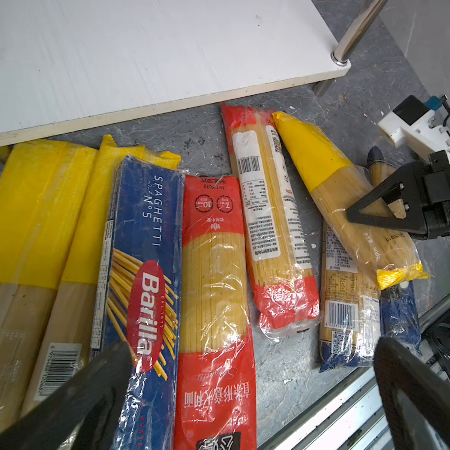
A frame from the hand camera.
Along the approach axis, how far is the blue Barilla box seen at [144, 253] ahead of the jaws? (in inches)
5.0
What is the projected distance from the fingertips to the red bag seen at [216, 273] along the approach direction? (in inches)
6.0
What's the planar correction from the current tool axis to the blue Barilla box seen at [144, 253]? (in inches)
left: 3.8; down: 1.7
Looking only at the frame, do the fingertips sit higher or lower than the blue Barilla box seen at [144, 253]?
lower
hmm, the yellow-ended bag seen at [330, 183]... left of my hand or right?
right
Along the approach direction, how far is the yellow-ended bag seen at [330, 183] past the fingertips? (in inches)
9.5
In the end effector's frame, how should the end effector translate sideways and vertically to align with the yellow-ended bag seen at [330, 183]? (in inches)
right: 4.0; down: 0.9
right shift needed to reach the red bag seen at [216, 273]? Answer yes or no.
no
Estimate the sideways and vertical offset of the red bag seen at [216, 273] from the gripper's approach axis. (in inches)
left: 1.5; down: 3.3
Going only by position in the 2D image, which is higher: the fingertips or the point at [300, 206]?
the point at [300, 206]
